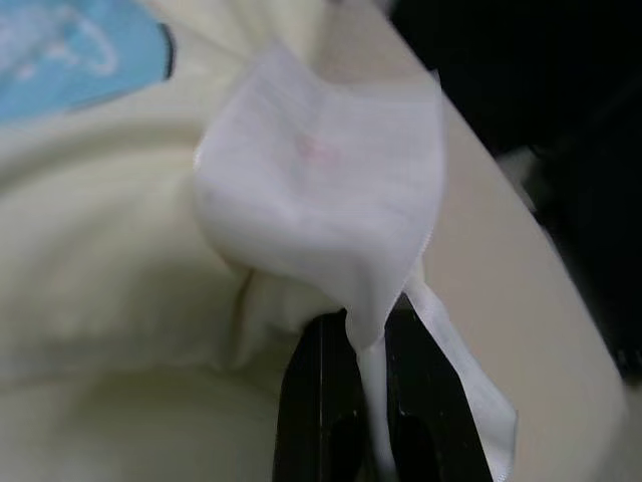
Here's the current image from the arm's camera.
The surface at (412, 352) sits 0.071 metres from the camera.
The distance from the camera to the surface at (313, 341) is 0.074 metres.
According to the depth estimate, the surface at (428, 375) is 0.069 metres from the camera.
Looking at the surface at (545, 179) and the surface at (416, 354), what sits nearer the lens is the surface at (416, 354).
